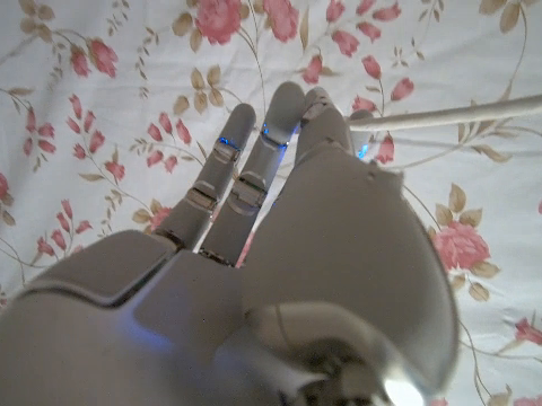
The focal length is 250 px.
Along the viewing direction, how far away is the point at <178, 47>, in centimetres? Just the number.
28

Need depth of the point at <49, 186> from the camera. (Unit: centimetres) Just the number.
32

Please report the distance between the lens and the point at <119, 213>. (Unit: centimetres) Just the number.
32

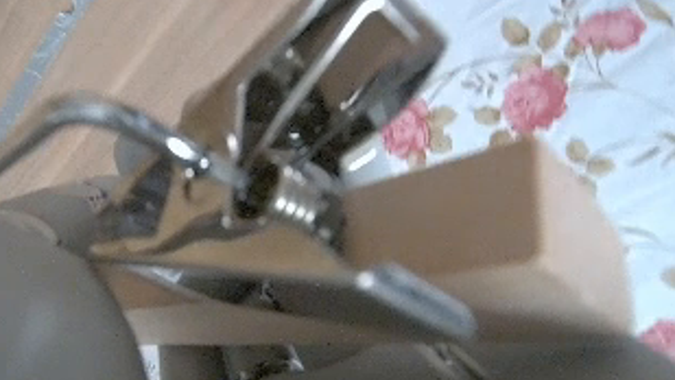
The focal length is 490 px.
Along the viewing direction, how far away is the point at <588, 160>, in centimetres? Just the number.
49

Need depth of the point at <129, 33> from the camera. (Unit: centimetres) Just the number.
36

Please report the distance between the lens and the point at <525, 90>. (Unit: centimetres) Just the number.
50

